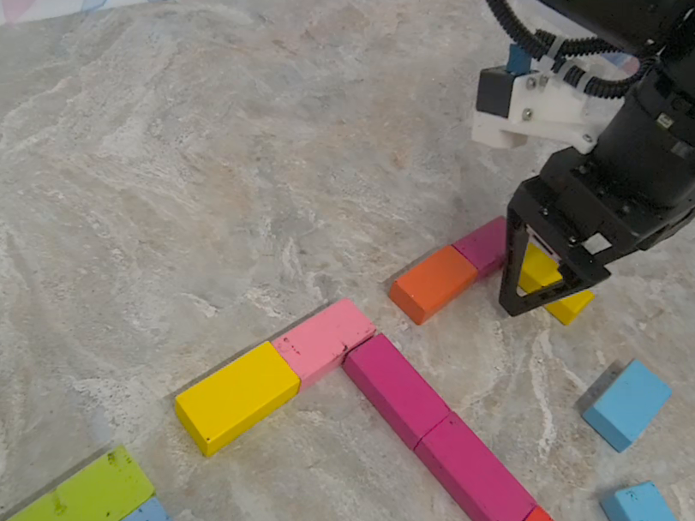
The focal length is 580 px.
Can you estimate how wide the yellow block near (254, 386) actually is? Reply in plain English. Approximately 1.3 inches.
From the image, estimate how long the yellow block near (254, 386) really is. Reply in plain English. It's about 2.4 inches long.
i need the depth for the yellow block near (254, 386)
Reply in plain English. Its depth is about 12.0 inches.
